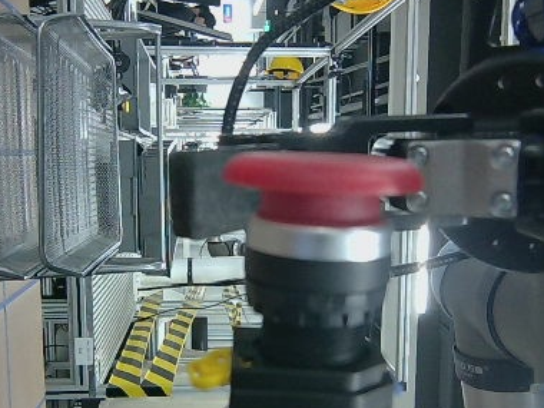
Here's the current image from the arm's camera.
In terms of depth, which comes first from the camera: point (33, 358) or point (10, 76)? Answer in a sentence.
Depth-wise, of point (33, 358) and point (10, 76), the nearer is point (10, 76).
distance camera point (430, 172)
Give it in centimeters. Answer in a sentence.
From where the picture was taken, point (430, 172) is about 17.5cm away.
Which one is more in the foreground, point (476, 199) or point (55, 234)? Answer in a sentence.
Of point (476, 199) and point (55, 234), nearest the camera position is point (476, 199).
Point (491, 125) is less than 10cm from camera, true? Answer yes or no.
no
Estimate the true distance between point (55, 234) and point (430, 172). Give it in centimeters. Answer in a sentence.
Point (430, 172) lies at a distance from point (55, 234) of about 61.6cm.
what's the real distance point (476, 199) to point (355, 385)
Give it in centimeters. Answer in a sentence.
A straight line from point (476, 199) to point (355, 385) would be 6.5cm long.
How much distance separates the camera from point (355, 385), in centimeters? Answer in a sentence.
Point (355, 385) is at a depth of 12.6cm.
